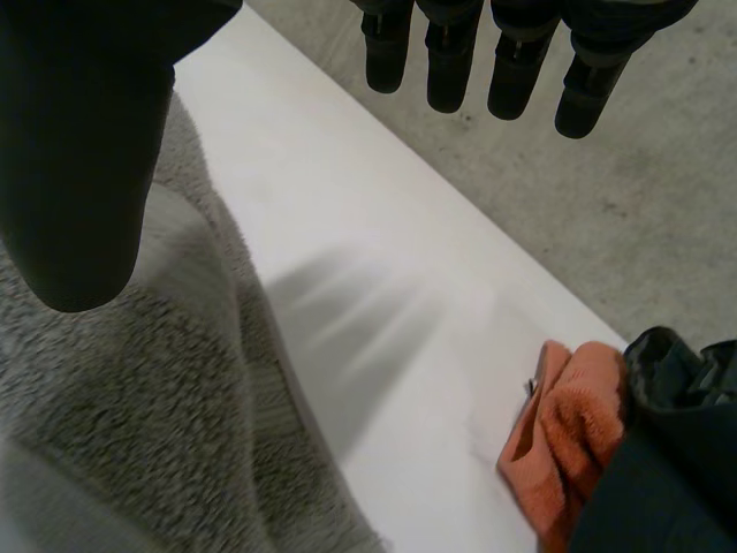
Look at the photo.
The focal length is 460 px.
whether the surface at (721, 431) is farther from the viewer than the surface at (644, 86)
True or false? -> False
If I drew a straight line from the surface at (294, 217) to the surface at (688, 21), how long would it be? -> Approximately 17.7 in
Tell me the distance between the camera and the surface at (294, 217). -> Approximately 13.0 in
need distance the surface at (644, 86) to the surface at (721, 431) -> Approximately 16.6 in
Estimate depth: the surface at (364, 366). -> Approximately 10.1 in
Give me the depth of the surface at (355, 247). -> Approximately 13.6 in
What's the depth of the surface at (400, 479) in this frame? -> Approximately 8.5 in
Find the real distance, not the image one, between the surface at (364, 366) and the surface at (400, 479). -> Approximately 2.5 in
